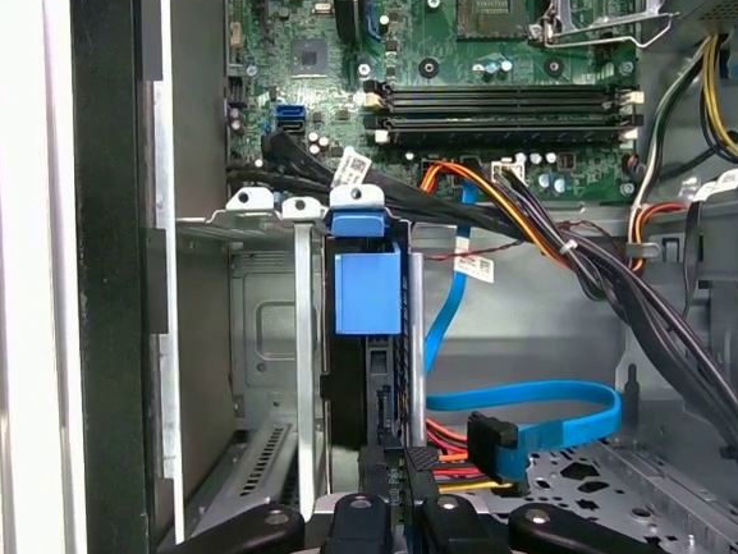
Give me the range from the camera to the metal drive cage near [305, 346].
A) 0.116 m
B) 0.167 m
B
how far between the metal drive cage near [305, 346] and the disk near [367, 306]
0.025 m
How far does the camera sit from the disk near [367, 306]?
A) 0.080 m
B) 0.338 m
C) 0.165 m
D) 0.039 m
C
